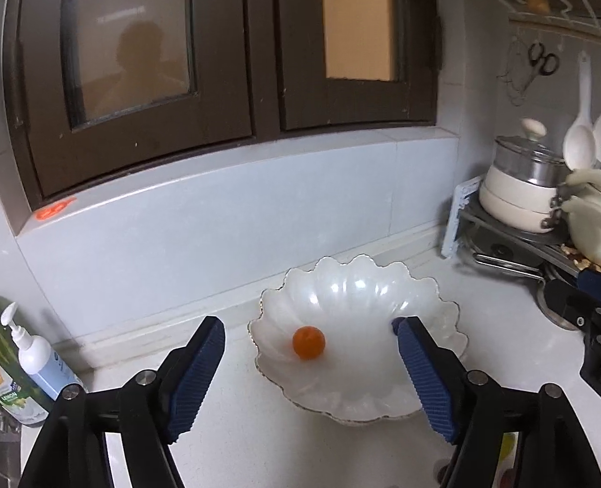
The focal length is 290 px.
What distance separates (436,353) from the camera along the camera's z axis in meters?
0.084

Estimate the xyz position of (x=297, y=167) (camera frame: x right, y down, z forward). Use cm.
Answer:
(-0.4, -10.4, 38.4)

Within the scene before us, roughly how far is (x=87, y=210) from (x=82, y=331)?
0.202m

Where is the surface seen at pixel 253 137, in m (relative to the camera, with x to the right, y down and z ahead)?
(-0.072, -0.159, 0.405)

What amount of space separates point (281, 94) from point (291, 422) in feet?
1.483

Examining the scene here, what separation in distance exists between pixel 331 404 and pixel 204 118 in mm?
408

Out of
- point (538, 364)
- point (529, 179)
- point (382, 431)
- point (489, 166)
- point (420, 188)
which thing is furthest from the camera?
point (489, 166)

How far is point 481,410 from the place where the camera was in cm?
5.6

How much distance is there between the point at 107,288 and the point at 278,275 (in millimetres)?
267

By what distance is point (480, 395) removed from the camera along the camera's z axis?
6.1 cm

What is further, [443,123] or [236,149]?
[443,123]

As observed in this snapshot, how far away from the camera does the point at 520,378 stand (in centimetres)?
29.9

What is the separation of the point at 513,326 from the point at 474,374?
460 mm

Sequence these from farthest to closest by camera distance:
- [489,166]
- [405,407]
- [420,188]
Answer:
[489,166]
[420,188]
[405,407]

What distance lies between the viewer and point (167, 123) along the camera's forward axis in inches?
13.31

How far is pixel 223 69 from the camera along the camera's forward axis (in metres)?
0.333

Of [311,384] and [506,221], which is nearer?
[311,384]

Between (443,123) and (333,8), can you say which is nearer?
(333,8)

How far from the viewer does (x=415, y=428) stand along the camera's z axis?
0.278 m

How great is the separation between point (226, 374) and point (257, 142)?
341 mm

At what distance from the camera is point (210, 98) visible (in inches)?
13.69

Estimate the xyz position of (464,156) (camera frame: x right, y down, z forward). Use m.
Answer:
(0.358, -0.194, 0.534)

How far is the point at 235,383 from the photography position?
0.355 m
